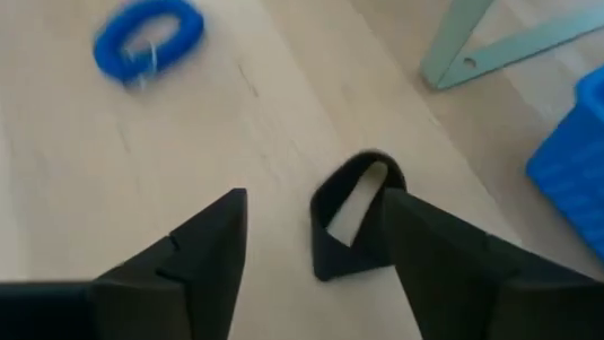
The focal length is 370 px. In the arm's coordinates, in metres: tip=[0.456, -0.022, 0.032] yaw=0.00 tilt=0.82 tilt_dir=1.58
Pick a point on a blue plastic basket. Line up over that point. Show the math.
Blue plastic basket: at (603, 162)
Where the gripper would land: (312, 234)
Error right in the picture ≈ 0.092 m
Error up in the picture ≈ 0.016 m
Picture right, in the arm's axes = (cos(yaw), sin(yaw)) = (cos(0.00), sin(0.00)) = (1.000, 0.000)
Picture up, in the arm's axes = (-sin(yaw), cos(yaw)) = (0.000, 1.000)
Move = error right × picture right + error up × picture up = 0.092 × (1.000, 0.000) + 0.016 × (0.000, 1.000) = (0.092, 0.016) m
Goal = tip + move = (0.456, -0.022) + (0.092, 0.016) = (0.548, -0.006) m
Length of the move = √(0.092² + 0.016²) = 0.093 m
Already lined up (within 0.02 m)? 0.093 ≥ 0.02, so no
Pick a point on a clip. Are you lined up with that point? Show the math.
Clip: at (352, 218)
Where the gripper would land: (312, 234)
Error right in the picture ≈ 0.017 m
Error up in the picture ≈ 0.008 m
Picture right, in the arm's axes = (cos(yaw), sin(yaw)) = (cos(0.00), sin(0.00)) = (1.000, 0.000)
Picture up, in the arm's axes = (-sin(yaw), cos(yaw)) = (0.000, 1.000)
Move = error right × picture right + error up × picture up = 0.017 × (1.000, 0.000) + 0.008 × (0.000, 1.000) = (0.017, 0.008) m
Goal = tip + move = (0.456, -0.022) + (0.017, 0.008) = (0.473, -0.014) m
Length of the move = √(0.017² + 0.008²) = 0.019 m
Lined up (within 0.02 m)? 0.019 < 0.02, so yes
